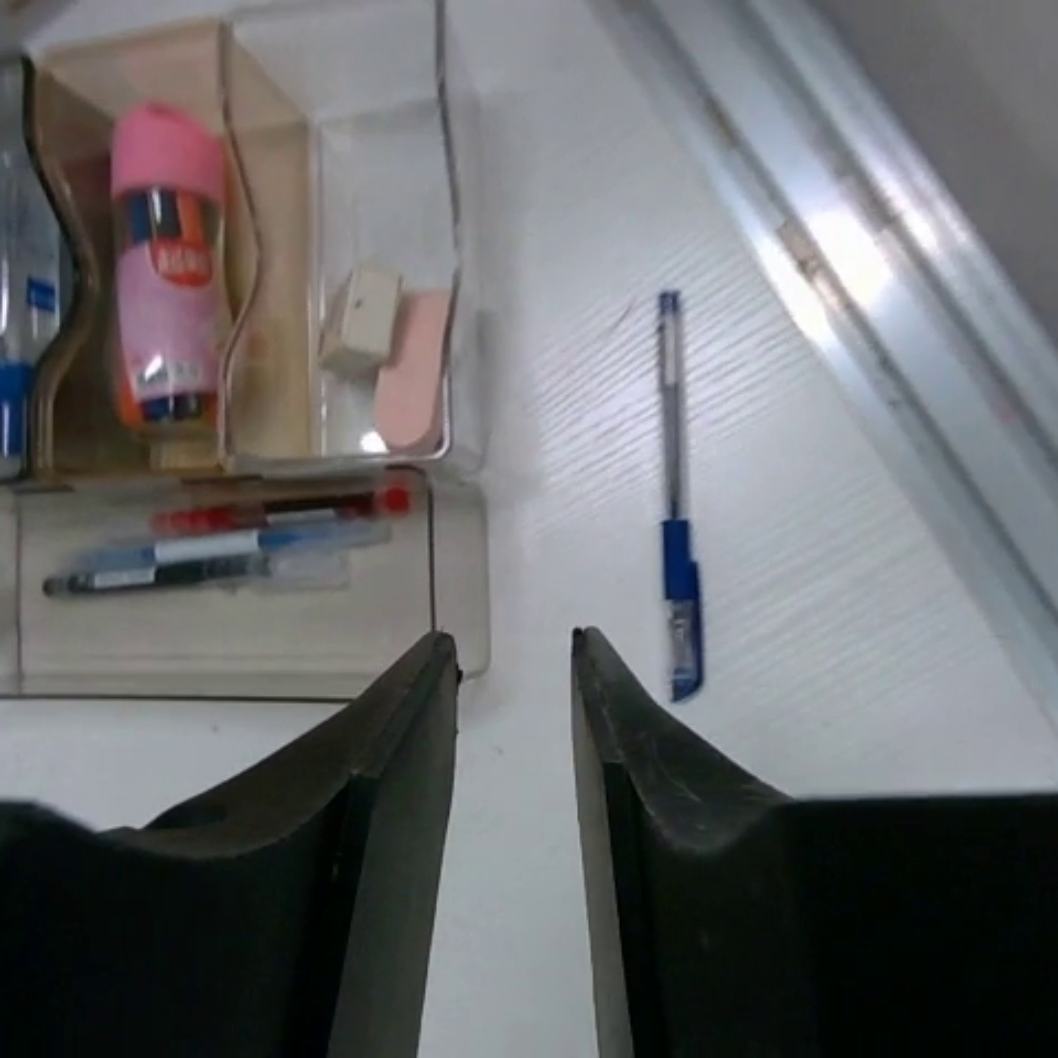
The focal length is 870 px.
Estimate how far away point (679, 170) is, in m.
0.32
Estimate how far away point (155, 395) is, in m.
0.32
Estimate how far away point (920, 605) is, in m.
0.30
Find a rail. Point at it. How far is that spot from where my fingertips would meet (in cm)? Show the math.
Where the fingertips would meet: at (513, 648), depth ≈ 14.9 cm
Rail: at (940, 331), depth ≈ 30.9 cm
Forward = object depth - fingertip depth = 30.9 - 14.9 = 16.0 cm
Right of the fingertips ≈ 14.6 cm
Down from the fingertips ≈ -9.2 cm
Distance = sqrt(forward^2 + right^2 + down^2) = sqrt(16.0^2 + 14.6^2 + (-9.2)^2) = 23.5 cm
